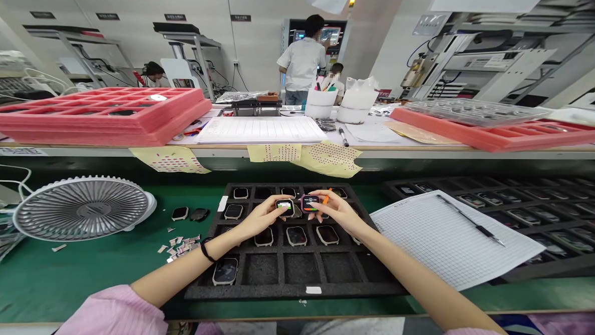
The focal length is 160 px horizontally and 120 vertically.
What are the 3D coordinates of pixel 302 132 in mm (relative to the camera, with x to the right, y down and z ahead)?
(12, -120, 419)

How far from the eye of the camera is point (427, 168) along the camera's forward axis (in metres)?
1.500

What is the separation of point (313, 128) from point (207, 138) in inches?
10.68

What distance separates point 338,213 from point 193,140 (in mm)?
366

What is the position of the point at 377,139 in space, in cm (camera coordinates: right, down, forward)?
(19.3, -9.1, 42.3)

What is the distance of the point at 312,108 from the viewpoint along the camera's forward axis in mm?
531

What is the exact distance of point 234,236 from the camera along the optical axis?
25.9 centimetres

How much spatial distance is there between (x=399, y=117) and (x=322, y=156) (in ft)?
1.239

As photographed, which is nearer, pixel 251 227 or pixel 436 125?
pixel 251 227

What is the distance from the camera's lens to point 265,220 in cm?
28.7

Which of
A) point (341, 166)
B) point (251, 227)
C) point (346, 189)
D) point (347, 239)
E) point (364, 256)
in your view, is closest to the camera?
point (251, 227)

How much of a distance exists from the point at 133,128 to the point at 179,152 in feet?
0.310

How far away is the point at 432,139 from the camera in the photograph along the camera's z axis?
0.451m

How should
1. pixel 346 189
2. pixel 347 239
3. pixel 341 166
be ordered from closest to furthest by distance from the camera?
pixel 347 239 → pixel 341 166 → pixel 346 189

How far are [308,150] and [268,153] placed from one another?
96mm

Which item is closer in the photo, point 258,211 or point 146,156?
point 258,211

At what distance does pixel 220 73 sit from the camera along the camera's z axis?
8.224 feet

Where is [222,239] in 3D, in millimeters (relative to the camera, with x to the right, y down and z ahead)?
(-128, 162, 254)

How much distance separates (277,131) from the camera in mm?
407

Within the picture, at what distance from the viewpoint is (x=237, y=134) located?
375mm

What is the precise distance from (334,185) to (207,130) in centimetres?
40.5

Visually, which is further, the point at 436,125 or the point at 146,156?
the point at 436,125

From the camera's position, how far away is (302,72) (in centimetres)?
193.3
